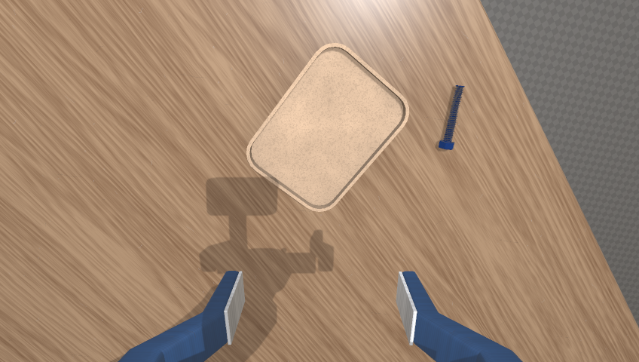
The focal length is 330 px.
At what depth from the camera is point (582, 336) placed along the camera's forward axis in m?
0.387

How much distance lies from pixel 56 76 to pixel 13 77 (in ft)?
0.118

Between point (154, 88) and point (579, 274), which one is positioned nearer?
point (154, 88)

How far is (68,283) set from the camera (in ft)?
1.147

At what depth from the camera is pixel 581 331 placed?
384 mm

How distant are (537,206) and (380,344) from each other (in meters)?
0.228

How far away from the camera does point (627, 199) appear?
135.2 cm

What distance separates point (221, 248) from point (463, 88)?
0.276 m

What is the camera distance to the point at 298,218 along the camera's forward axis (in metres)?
0.331

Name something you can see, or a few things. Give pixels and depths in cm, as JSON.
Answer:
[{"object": "tray", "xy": [328, 128], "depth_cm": 30.0}, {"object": "bolt", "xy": [451, 121], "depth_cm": 29.4}]

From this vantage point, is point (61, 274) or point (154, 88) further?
point (61, 274)

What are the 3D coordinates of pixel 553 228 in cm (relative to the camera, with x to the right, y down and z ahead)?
(24.3, 4.9, 34.1)

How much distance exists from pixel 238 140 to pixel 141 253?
0.160 metres

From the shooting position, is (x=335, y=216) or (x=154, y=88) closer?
(x=154, y=88)

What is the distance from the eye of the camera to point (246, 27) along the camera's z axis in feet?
0.903

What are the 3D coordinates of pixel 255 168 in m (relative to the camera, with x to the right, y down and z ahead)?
(-0.059, -0.011, 0.302)

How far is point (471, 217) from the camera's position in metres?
0.335

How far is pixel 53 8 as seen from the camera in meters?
0.268
